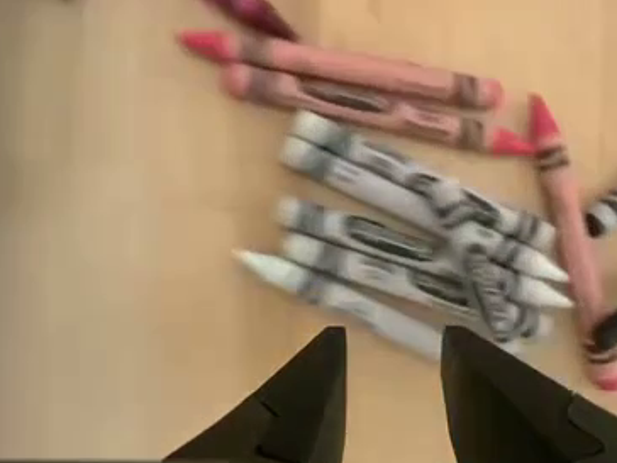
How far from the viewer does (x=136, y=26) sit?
0.524 ft

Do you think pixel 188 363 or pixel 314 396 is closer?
pixel 314 396

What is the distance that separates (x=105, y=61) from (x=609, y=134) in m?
0.151

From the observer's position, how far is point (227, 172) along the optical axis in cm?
16.0

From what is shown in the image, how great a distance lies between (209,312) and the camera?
158 millimetres

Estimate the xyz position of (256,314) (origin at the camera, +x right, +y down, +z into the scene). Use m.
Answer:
(-0.014, 0.024, 0.159)

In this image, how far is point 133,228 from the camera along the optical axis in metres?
0.158

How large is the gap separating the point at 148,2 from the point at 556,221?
0.135m

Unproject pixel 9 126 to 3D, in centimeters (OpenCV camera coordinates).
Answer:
(-8.2, -2.9, 15.8)

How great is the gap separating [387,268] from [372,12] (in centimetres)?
7.5

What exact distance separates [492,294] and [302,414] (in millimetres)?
105

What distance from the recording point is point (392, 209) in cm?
15.7

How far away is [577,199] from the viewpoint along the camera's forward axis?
16.3 cm

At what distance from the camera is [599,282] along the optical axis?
0.163m

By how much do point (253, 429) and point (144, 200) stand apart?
107mm

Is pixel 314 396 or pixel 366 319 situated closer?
pixel 314 396

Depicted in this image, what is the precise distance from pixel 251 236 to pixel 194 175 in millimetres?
24

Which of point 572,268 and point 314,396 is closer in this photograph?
point 314,396

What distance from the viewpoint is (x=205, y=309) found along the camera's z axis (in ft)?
0.519

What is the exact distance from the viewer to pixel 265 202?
0.525 feet

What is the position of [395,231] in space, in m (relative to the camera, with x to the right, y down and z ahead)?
(0.026, 0.000, 0.159)
